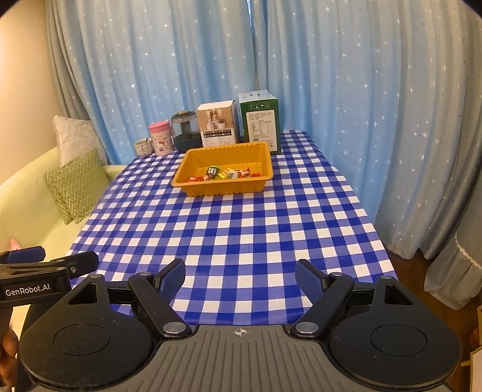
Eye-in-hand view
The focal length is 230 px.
Is the orange plastic tray at (x=253, y=155) narrow enough for gripper fingers that max out at 56 cm? Reply YES or NO.
Answer:
YES
relative to the white cushion at (x=77, y=138), is the orange plastic tray at (x=253, y=155) left or right in the picture?
Answer:
Right
Which way, closer to the camera or farther from it, must the green carton at (x=258, y=106) be carried to arrive at the white cushion at (x=77, y=138)?
Answer:
Farther
If the green carton at (x=258, y=106) were picked up and set down at the white cushion at (x=77, y=138), which way would it have moved across the image: left or right?
Answer:
Left
